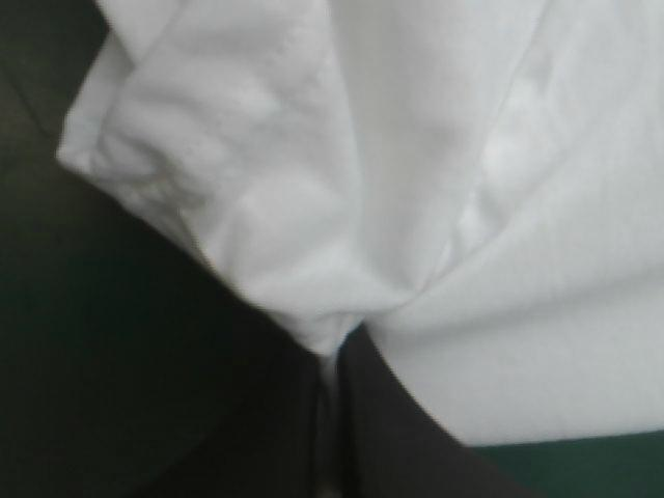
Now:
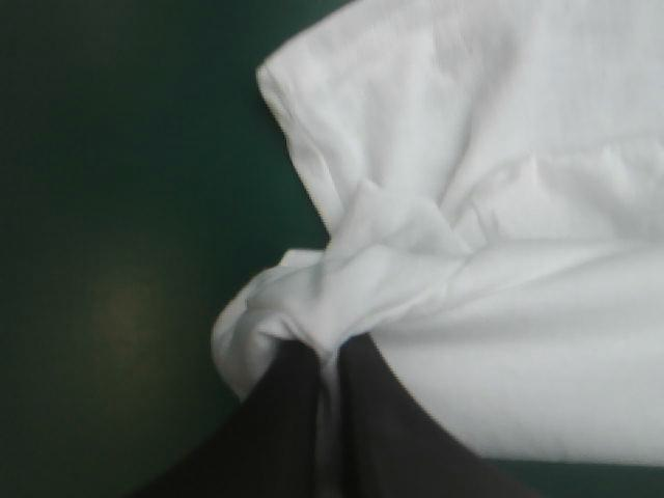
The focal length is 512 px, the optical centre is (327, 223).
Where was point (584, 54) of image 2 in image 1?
out of view
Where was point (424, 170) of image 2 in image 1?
out of view
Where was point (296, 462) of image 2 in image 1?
on the gripper
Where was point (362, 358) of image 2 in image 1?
on the gripper
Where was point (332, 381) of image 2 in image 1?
on the gripper
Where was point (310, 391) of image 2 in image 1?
on the gripper
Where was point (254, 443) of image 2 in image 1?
on the gripper
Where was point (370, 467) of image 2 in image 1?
on the gripper
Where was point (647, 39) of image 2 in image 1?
out of view
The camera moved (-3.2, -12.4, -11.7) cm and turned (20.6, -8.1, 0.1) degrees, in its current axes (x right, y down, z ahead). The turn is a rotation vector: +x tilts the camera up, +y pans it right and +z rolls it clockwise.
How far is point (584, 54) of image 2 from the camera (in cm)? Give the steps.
In image 1: out of view, so can't triangulate
Estimated depth ~ 20.6 cm
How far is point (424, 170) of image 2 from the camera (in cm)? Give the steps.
In image 1: out of view, so can't triangulate
Estimated depth ~ 20.0 cm
